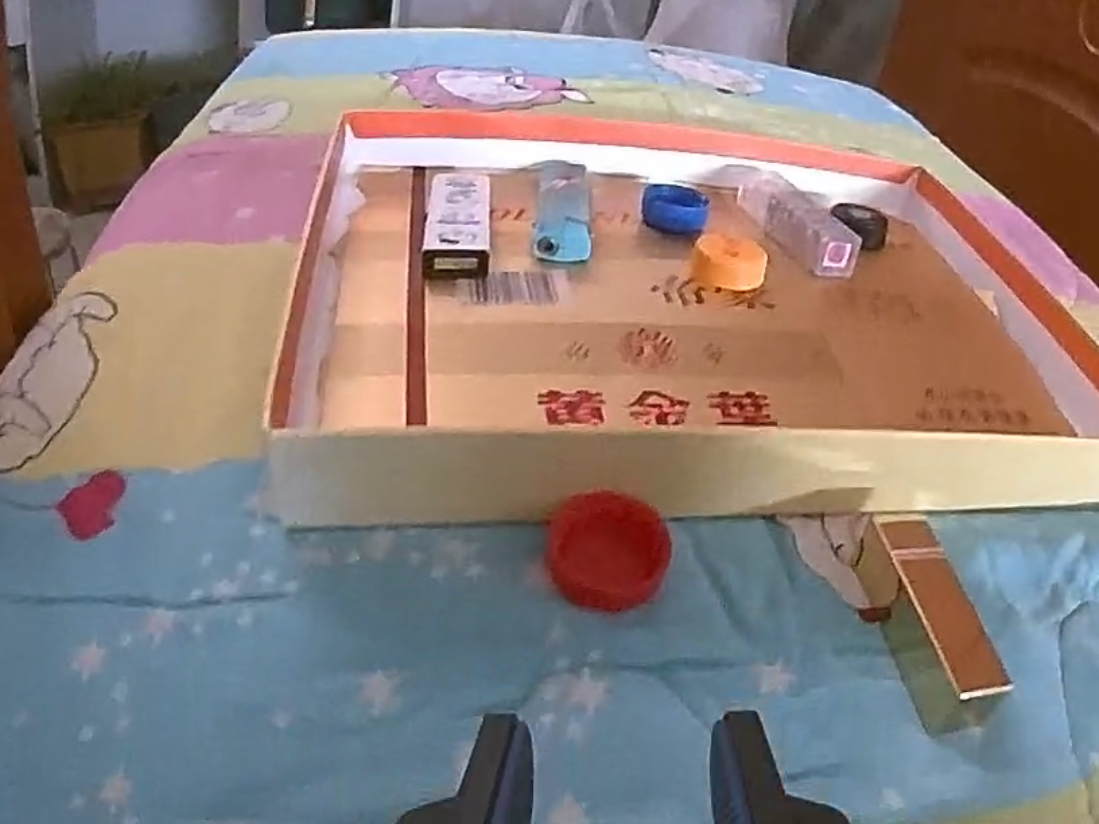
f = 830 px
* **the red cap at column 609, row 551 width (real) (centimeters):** 3
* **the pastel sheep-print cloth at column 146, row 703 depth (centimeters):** 16
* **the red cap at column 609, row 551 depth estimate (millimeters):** 208
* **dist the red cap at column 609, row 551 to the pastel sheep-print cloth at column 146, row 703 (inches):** 5
